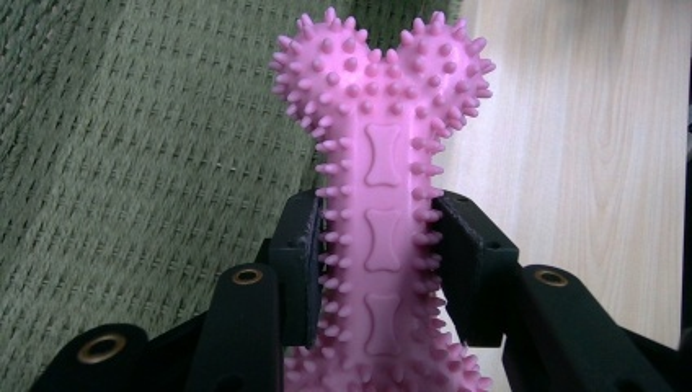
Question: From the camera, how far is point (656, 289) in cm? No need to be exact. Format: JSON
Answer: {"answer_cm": 27}

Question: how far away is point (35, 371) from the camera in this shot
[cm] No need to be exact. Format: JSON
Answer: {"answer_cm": 22}

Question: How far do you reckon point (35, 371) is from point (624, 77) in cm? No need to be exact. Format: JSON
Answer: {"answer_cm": 48}

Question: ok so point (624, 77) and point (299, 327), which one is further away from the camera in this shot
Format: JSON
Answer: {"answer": "point (624, 77)"}

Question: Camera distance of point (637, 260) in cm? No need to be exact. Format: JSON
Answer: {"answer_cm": 27}

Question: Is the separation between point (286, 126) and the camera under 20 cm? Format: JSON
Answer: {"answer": false}

